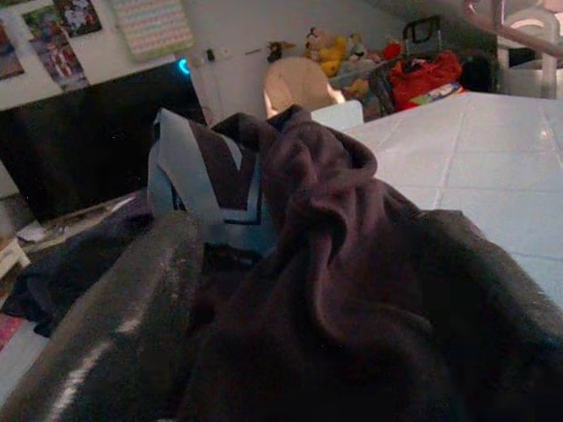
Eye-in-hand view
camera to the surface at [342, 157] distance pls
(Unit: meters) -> 0.233 meters
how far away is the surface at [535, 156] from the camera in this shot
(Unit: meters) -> 0.365 meters
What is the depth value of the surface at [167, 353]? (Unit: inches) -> 2.8 inches
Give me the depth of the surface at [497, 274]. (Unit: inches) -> 2.6 inches
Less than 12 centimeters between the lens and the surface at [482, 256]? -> yes
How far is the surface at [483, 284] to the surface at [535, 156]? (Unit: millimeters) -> 376 millimeters
